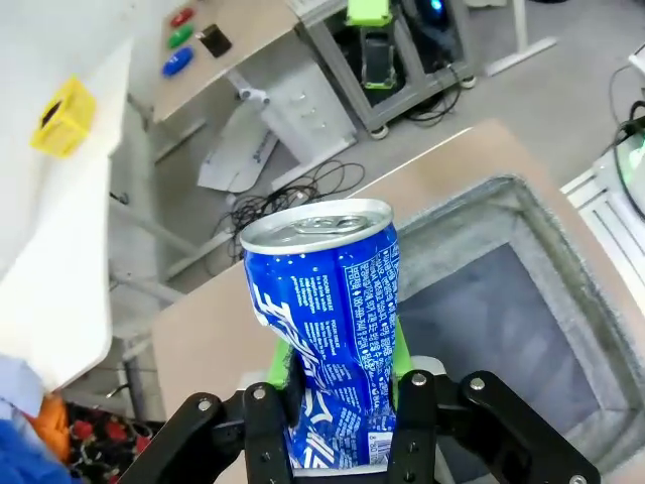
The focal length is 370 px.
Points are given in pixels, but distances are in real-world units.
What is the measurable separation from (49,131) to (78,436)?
3.894 feet

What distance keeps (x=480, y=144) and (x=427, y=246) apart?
16.7cm

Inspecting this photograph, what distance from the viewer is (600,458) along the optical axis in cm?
21.4

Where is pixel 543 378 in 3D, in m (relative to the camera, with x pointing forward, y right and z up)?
(0.293, 0.212, -0.126)

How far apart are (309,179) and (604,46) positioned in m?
1.638

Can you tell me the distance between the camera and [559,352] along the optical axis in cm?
29.5

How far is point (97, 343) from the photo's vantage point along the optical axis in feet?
2.024

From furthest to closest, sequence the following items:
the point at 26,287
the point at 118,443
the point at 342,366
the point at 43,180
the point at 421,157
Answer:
the point at 43,180 → the point at 26,287 → the point at 118,443 → the point at 421,157 → the point at 342,366

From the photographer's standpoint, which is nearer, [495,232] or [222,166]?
[495,232]

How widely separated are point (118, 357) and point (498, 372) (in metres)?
1.960

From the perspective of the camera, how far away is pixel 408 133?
147.4cm

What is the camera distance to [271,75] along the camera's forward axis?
4.152ft

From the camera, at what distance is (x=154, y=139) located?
97.77 inches

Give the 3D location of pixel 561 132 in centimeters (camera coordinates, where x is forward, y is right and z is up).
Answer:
(117.7, 93.8, 45.5)

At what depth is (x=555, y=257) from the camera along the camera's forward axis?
306mm

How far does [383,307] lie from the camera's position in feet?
0.358

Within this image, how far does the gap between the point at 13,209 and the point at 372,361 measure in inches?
72.73

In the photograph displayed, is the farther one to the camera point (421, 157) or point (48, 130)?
point (48, 130)

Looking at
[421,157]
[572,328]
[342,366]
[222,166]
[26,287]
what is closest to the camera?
[342,366]

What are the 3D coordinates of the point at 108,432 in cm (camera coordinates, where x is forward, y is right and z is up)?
(67.2, -50.2, -42.9)

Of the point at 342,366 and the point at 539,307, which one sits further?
the point at 539,307

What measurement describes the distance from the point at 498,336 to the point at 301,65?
1.239m

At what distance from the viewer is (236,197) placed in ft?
5.758
